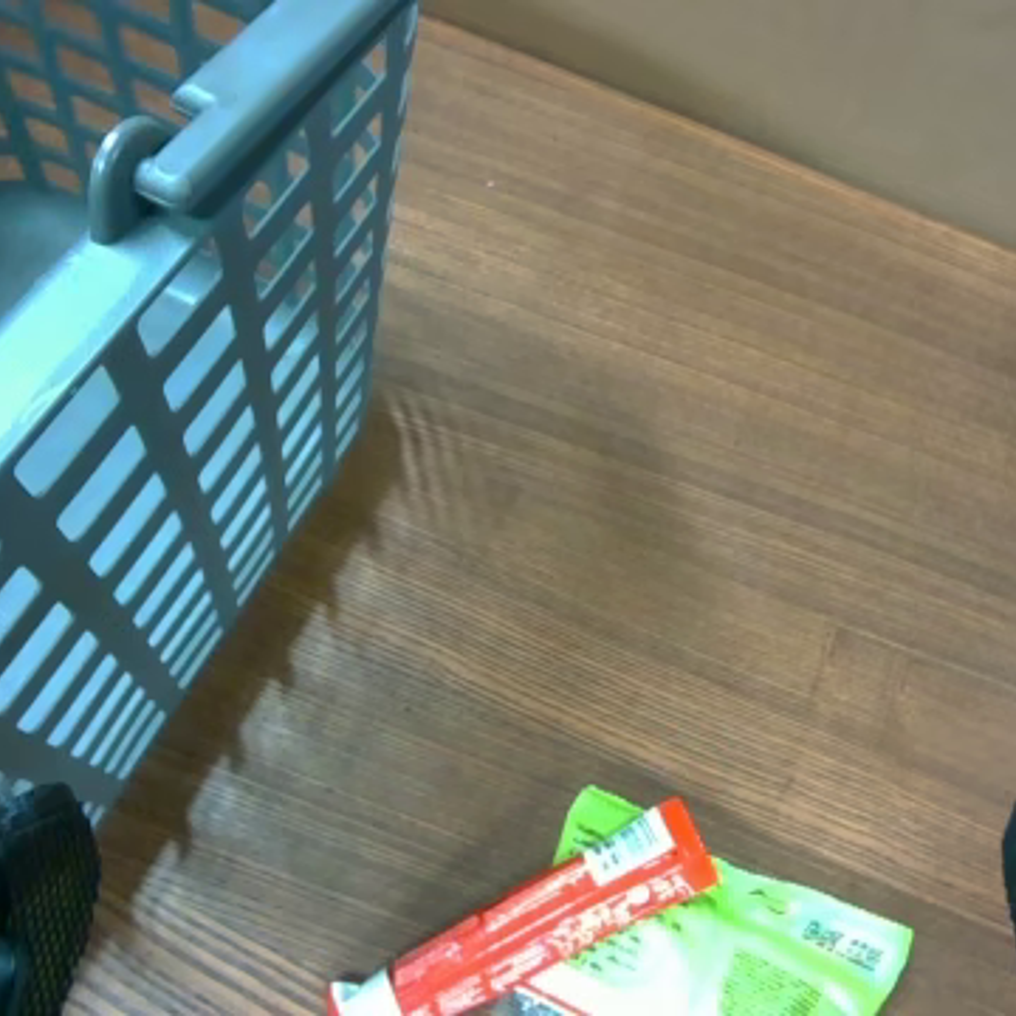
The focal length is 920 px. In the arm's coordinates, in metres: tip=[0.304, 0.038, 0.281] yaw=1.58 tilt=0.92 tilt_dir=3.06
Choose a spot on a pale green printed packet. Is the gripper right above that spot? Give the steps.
Pale green printed packet: at (757, 949)
Going straight down, the gripper lands at: (455, 925)
Error right in the picture ≈ 0.115 m
Error up in the picture ≈ -0.008 m
Picture right, in the arm's axes = (cos(yaw), sin(yaw)) = (cos(1.58), sin(1.58)) = (-0.009, 1.000)
Picture up, in the arm's axes = (-sin(yaw), cos(yaw)) = (-1.000, -0.009)
Move = error right × picture right + error up × picture up = 0.115 × (-0.009, 1.000) + (-0.008) × (-1.000, -0.009) = (0.007, 0.115) m
New position = tip + move = (0.304, 0.038) + (0.007, 0.115) = (0.311, 0.153) m
Distance to move = √(0.007² + 0.115²) = 0.115 m
Lined up (within 0.02 m)? 0.115 ≥ 0.02, so no
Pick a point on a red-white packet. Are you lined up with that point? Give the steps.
Red-white packet: at (644, 870)
Going straight down, the gripper lands at: (455, 925)
Error right in the picture ≈ 0.069 m
Error up in the picture ≈ 0.018 m
Picture right, in the arm's axes = (cos(yaw), sin(yaw)) = (cos(1.58), sin(1.58)) = (-0.009, 1.000)
Picture up, in the arm's axes = (-sin(yaw), cos(yaw)) = (-1.000, -0.009)
Move = error right × picture right + error up × picture up = 0.069 × (-0.009, 1.000) + 0.018 × (-1.000, -0.009) = (-0.019, 0.069) m
New position = tip + move = (0.304, 0.038) + (-0.019, 0.069) = (0.285, 0.107) m
Distance to move = √((-0.019)² + 0.069²) = 0.072 m
Lined up (within 0.02 m)? 0.072 ≥ 0.02, so no
